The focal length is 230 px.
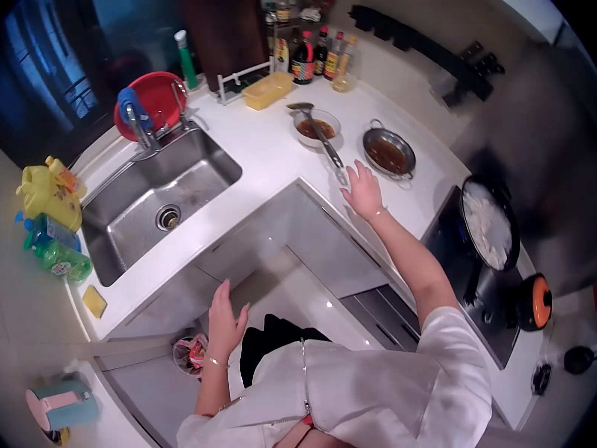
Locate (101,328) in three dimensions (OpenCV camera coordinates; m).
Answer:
(-0.555, 0.297, 0.417)

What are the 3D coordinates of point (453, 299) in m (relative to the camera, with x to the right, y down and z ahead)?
(0.259, 0.122, 0.302)

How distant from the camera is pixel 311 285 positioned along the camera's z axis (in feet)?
4.609

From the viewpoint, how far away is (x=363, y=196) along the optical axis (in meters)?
0.501

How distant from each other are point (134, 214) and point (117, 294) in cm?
42.2

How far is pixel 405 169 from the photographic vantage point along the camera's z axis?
2.448 ft

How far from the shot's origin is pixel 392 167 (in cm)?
73.8

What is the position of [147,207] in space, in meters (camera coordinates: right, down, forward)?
(-0.622, -0.071, 0.797)

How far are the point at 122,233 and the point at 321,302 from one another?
3.866ft

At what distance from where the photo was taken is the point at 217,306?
1.370 ft

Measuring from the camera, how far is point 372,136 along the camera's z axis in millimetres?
711

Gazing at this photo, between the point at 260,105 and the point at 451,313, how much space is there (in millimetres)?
873

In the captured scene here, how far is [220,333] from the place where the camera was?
15.25 inches

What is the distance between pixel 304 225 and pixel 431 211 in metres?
0.528

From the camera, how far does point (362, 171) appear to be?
1.708ft

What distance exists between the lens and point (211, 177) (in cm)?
88.6
